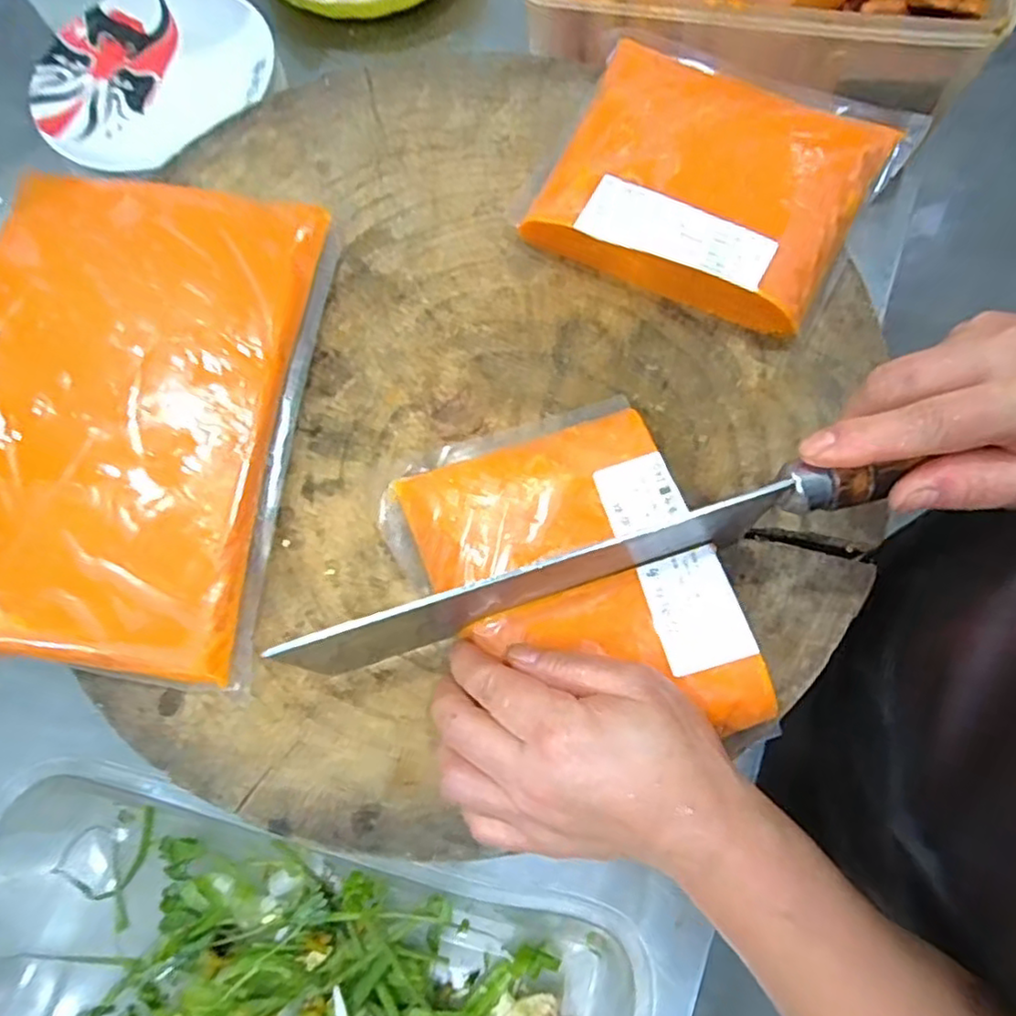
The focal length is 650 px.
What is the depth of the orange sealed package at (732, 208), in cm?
36.3
